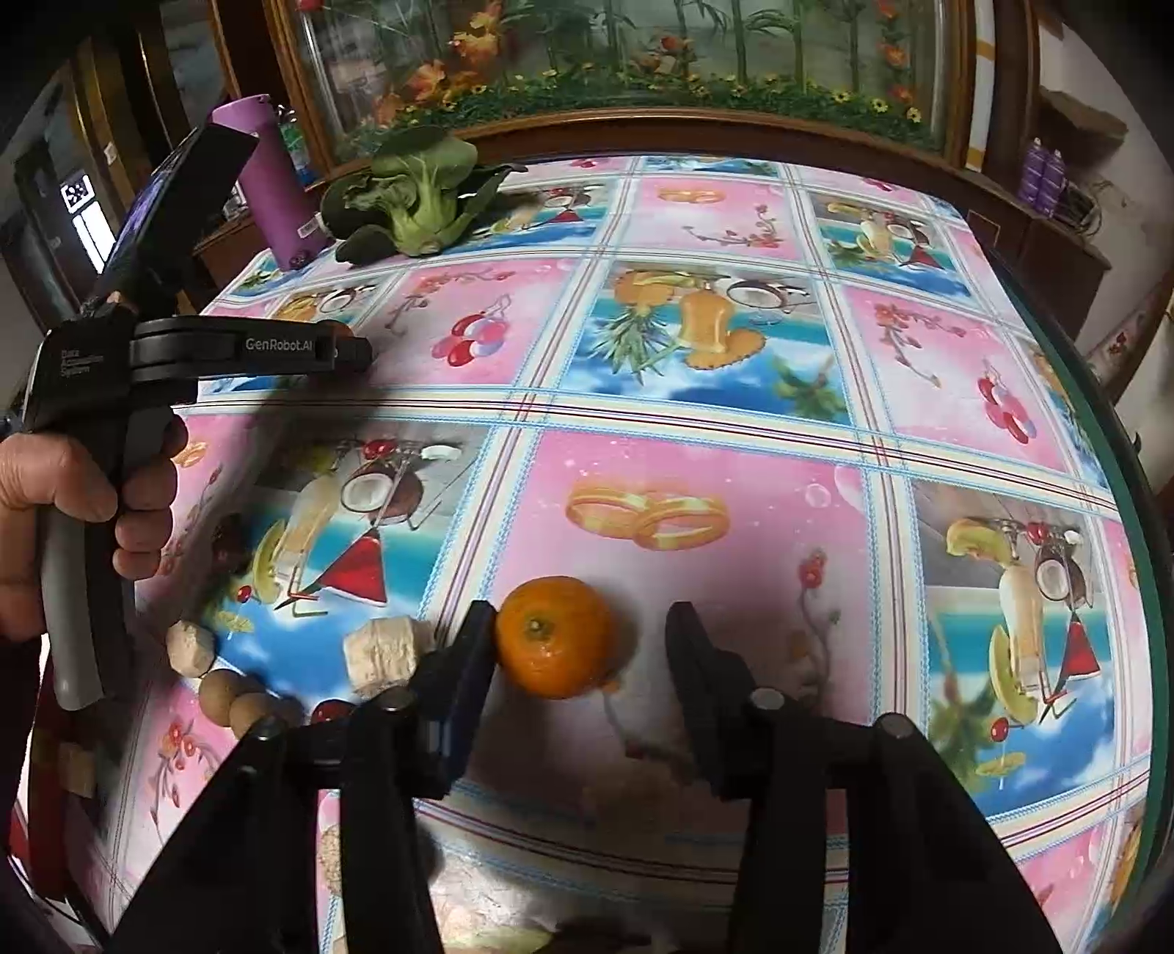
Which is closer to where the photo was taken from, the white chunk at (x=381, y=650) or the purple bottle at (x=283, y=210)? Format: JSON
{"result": "white chunk"}
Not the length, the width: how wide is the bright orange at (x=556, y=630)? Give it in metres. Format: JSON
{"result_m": 0.03}
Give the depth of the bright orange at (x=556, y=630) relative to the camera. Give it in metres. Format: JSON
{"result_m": 0.10}
